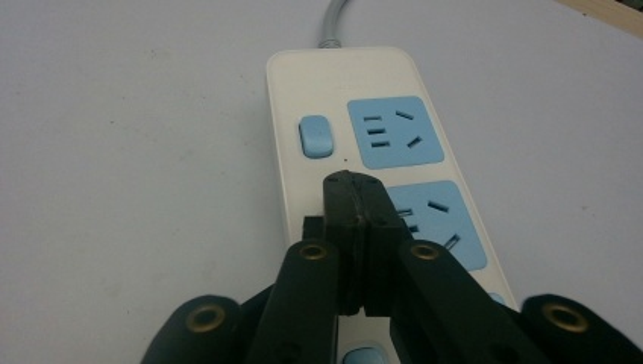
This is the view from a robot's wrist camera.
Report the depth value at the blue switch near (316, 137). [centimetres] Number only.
12.6

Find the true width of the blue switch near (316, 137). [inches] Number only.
0.5

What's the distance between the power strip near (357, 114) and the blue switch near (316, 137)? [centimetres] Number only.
2.2

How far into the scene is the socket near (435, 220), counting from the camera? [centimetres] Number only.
11.7

